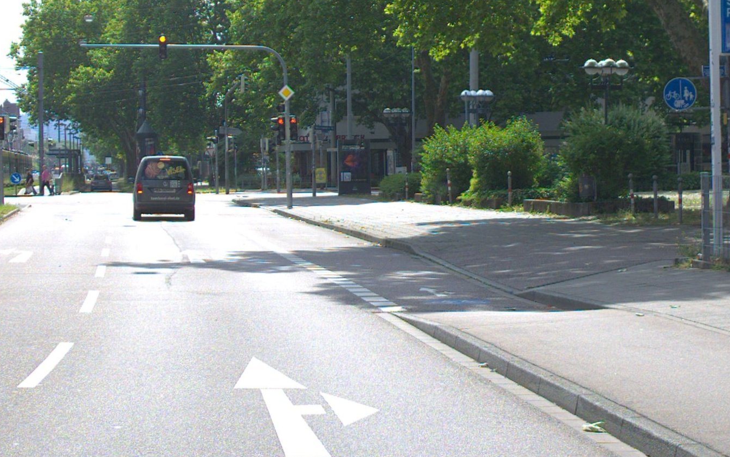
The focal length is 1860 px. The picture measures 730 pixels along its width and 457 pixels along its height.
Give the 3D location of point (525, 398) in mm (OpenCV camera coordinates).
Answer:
(1049, 1102, 12149)

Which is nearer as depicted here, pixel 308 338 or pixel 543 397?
pixel 543 397

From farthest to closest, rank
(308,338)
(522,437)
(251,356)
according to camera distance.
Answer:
(308,338)
(251,356)
(522,437)

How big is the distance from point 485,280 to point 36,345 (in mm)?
9606

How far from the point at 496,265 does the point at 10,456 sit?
57.5 ft

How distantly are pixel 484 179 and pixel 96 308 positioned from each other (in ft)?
134

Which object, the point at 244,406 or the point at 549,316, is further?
the point at 549,316

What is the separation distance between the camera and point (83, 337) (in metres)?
15.7

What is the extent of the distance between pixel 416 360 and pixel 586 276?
8.92m

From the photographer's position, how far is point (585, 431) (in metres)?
10.7

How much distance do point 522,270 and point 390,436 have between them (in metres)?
14.5

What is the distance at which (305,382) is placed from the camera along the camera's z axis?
12.9 m

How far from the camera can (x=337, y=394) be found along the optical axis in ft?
40.0

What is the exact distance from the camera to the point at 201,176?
52988mm

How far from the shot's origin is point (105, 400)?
38.6ft

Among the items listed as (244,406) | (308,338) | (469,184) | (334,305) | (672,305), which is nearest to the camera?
(244,406)

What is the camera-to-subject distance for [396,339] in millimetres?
16077

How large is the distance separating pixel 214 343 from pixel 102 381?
277 centimetres

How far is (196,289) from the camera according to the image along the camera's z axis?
71.0ft

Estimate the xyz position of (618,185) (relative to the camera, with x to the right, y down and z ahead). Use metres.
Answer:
(5.83, -0.99, 42.69)

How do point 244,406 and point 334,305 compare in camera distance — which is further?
point 334,305

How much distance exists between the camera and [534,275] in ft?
79.1

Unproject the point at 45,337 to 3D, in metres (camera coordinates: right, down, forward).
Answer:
(-2.72, 0.92, 15.78)
